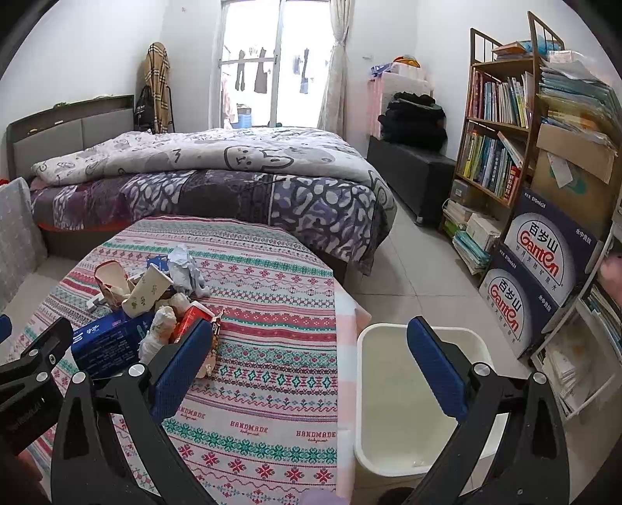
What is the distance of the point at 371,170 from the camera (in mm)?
678

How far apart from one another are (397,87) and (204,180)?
187.6 centimetres

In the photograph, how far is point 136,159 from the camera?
0.651 meters

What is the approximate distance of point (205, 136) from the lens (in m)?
1.299

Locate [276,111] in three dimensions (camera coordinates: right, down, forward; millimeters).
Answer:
(-385, -1593, 2321)

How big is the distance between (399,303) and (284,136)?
1.061 m

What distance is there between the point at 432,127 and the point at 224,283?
72.23 inches

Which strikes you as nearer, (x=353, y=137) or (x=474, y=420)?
(x=474, y=420)

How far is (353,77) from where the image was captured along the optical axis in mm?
1959

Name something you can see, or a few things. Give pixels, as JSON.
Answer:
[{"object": "white trash bin", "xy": [389, 389]}]

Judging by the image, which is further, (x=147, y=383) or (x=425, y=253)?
(x=425, y=253)

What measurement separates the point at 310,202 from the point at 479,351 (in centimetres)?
49.6

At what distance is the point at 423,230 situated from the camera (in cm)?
124.8

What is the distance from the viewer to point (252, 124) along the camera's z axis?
242.9 centimetres

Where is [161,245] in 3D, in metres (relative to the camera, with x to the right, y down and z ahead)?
(-0.327, -0.019, 0.449)

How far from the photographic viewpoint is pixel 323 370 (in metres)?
0.271

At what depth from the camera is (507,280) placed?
2.121 ft

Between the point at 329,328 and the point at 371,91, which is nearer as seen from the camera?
the point at 329,328
